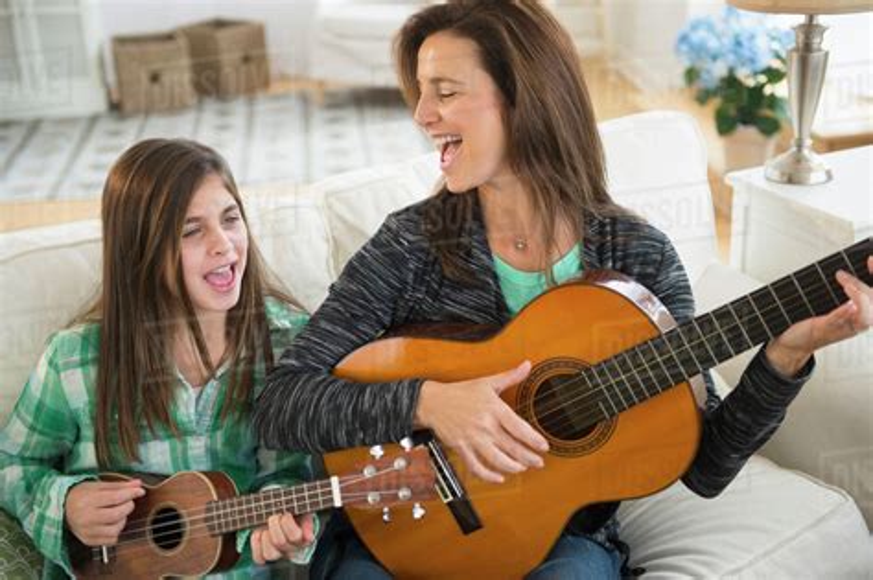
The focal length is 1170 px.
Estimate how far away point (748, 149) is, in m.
1.95
